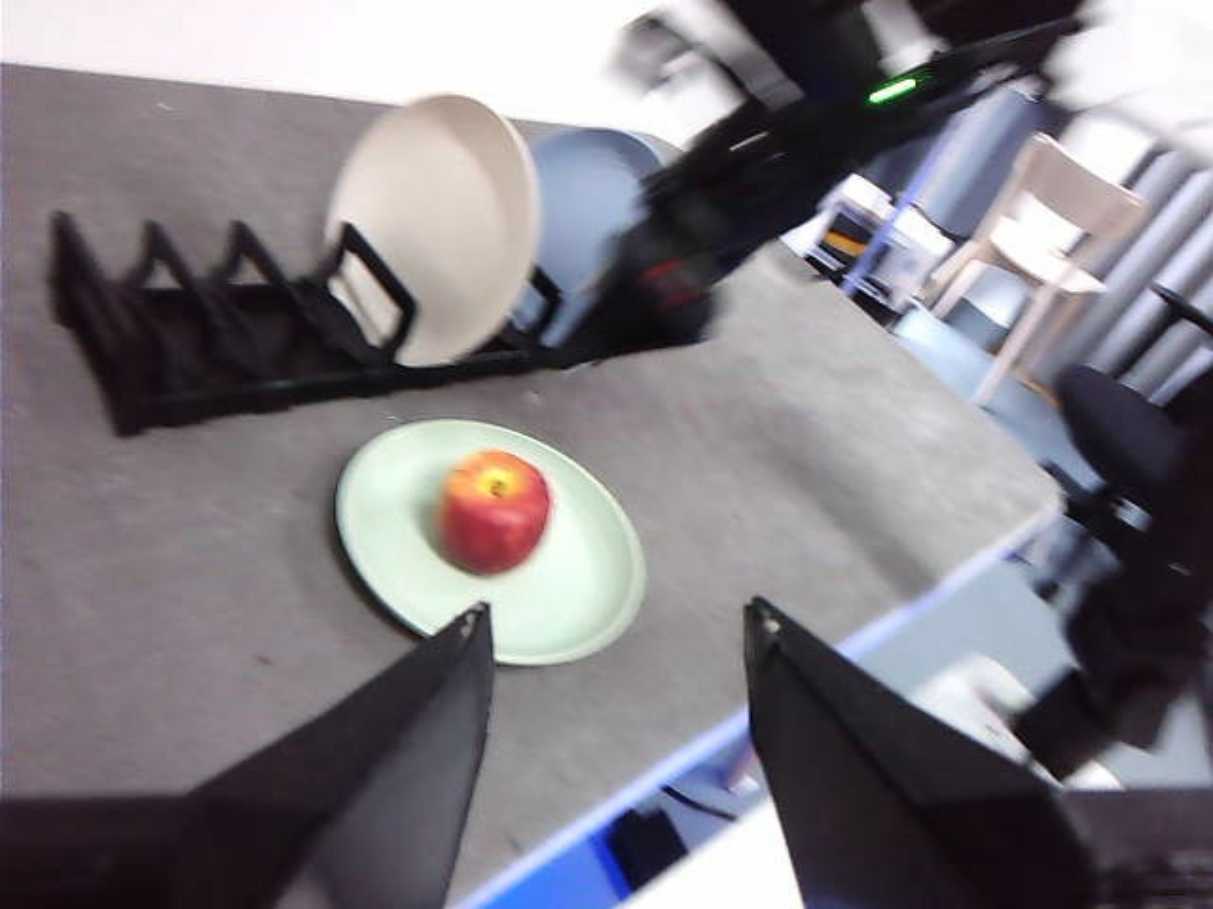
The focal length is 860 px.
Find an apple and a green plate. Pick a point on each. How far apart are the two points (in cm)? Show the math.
Apple: pixel (495, 506), depth: about 50.9 cm
Green plate: pixel (575, 595), depth: about 56.7 cm
Offset across the image: about 7.6 cm
Depth offset = 56.7 - 50.9 = 5.8 cm
Straight-line distance = sqrt(offset across the image^2 + depth offset^2) = sqrt(7.6^2 + 5.8^2) = 9.6 cm
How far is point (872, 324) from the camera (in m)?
1.133
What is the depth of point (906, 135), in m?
0.391
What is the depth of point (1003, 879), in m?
0.062
